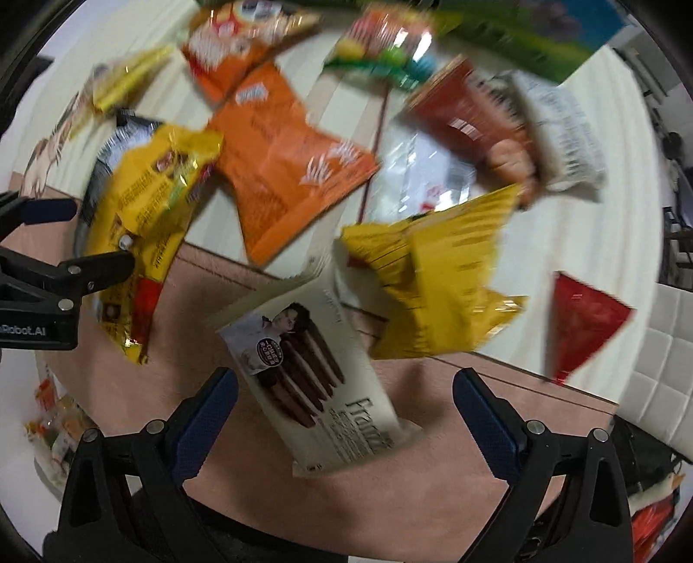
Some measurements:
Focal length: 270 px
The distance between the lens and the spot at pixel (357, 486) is 0.23 meters.
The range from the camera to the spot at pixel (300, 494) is 0.23 meters.
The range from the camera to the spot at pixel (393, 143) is 0.20 meters.
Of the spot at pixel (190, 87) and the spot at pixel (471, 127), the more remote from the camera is the spot at pixel (190, 87).
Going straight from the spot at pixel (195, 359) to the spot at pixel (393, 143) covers 0.26 meters.
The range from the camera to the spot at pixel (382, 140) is 0.20 meters.
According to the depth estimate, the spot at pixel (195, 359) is 0.22 meters from the camera.
